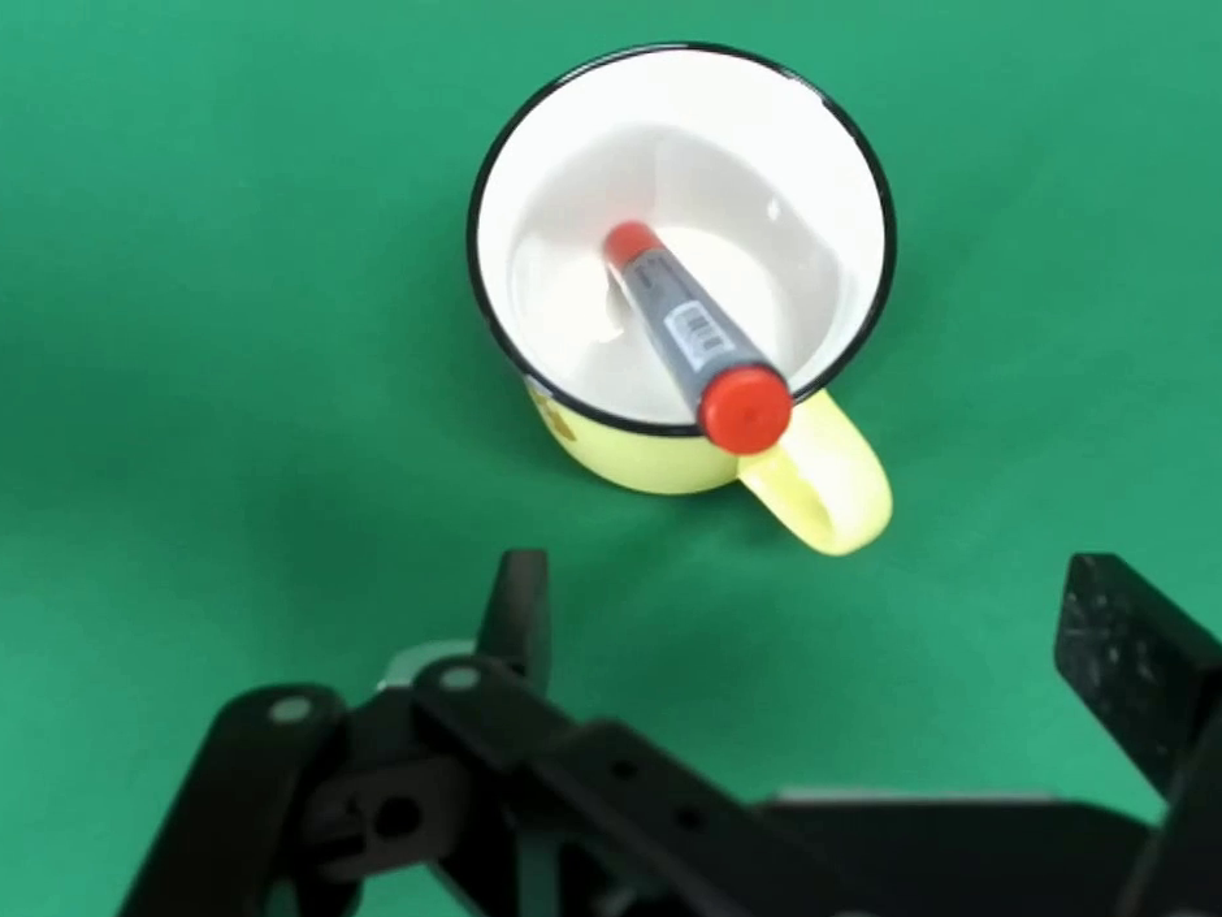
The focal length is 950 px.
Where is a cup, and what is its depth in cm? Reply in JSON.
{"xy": [681, 138], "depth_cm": 24.5}
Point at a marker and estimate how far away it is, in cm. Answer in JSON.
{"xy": [733, 388], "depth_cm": 17.8}
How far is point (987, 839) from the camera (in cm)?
9.1
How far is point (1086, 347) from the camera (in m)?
0.29
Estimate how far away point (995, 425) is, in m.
0.29
